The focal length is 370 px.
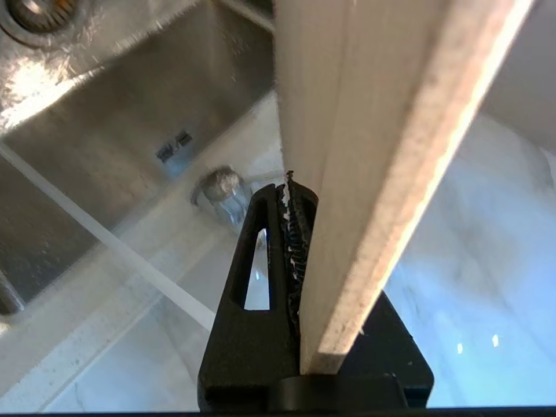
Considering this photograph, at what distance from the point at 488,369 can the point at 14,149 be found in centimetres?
65.9

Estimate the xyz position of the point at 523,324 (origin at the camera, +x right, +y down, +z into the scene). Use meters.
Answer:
(0.332, 0.157, 0.523)

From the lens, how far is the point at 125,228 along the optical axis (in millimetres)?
415

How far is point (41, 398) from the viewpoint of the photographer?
412mm

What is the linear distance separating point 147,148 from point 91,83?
0.128m

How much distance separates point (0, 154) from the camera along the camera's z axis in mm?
426

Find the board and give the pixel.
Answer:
(375, 144)

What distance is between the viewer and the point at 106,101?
0.472 meters

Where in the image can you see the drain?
[36,11]

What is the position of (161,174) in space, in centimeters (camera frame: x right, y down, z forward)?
(-14.3, -4.1, 44.5)

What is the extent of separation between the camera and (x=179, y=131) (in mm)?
469

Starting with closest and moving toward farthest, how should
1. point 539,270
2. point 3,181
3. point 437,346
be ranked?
point 3,181 → point 437,346 → point 539,270

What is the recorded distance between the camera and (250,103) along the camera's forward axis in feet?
1.623

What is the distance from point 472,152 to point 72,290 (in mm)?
612

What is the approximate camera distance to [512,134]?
0.643m

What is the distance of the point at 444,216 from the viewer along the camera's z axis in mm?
571

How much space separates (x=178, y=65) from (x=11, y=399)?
463mm

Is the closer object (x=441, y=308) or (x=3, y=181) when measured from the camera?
(x=3, y=181)

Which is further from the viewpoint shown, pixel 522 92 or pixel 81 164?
pixel 522 92
